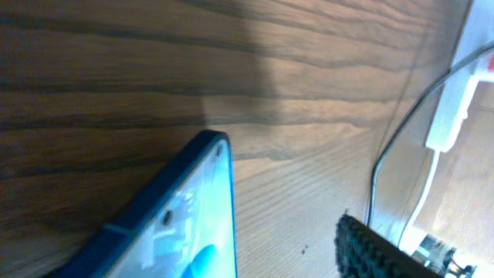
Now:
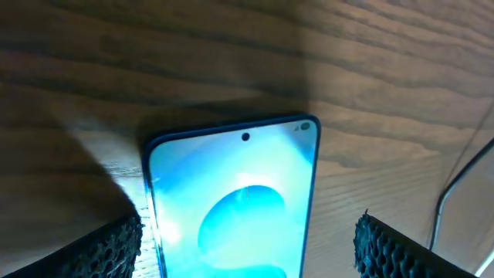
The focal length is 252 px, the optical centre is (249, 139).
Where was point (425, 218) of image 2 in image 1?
[363, 191]
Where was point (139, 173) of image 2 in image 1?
out of view
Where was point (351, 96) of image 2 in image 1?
[273, 85]
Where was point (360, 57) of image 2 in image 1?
[276, 40]
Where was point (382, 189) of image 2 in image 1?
[319, 174]
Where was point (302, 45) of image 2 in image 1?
[201, 30]
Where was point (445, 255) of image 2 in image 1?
[382, 217]
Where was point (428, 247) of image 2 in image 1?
[368, 216]
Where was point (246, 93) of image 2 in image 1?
[134, 97]
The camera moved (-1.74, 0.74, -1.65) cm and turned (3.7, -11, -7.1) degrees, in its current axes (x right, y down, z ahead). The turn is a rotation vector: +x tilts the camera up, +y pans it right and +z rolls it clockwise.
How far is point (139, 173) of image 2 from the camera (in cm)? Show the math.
Same point in image 1: out of view, so can't triangulate
Estimated depth ≈ 9.0 cm
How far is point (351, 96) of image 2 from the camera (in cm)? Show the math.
Same point in image 1: (273, 85)
Lens distortion: small
Without the rotation = (273, 85) rotated by (-3.7, 11, 7.1) degrees = (328, 107)
Shift in x = 328 − 351 = -23 px
Pixels from centre = 328 − 249 = 79 px
Depth = (focal length × move right − pixels from centre × move ahead) ÷ shift = (252 × (-1.74) − 79 × (-1.65)) ÷ (-23) = (-438.48 − (-130.35)) ÷ (-23) = -308.13 ÷ (-23) = 13.4 cm
